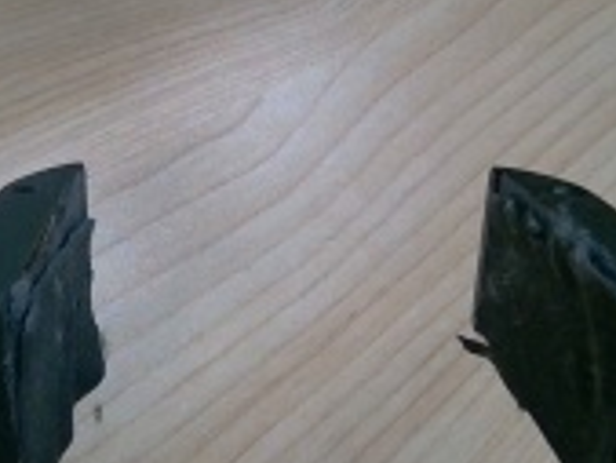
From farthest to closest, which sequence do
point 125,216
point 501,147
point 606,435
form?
point 501,147, point 125,216, point 606,435

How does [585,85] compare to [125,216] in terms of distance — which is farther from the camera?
[585,85]

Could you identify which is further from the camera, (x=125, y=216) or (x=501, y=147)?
(x=501, y=147)

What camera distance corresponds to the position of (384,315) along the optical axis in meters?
0.170

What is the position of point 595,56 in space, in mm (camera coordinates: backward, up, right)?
(-234, 50, 80)

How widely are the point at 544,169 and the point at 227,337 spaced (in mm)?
99

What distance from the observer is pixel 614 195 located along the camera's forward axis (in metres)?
0.214

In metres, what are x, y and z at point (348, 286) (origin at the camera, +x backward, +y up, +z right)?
(-0.169, -0.011, 0.008)

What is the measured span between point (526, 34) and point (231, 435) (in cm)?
14.2

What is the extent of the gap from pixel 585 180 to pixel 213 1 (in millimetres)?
105

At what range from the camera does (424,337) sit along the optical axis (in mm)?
172

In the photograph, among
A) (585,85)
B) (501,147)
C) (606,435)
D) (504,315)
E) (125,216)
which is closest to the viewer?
(606,435)

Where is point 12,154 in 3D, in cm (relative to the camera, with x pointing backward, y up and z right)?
(-14.7, 1.5, -5.7)

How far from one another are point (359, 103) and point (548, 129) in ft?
0.182

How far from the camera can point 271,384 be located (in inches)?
6.03

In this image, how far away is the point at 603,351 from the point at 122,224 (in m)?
0.096

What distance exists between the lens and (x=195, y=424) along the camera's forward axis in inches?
5.65

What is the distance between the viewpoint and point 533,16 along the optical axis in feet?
0.753

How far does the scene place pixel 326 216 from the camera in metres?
0.173

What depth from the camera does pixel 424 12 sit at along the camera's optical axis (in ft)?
0.695

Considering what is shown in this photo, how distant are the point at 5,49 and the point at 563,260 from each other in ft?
0.387

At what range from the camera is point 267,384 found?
153 millimetres

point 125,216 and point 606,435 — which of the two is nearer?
point 606,435
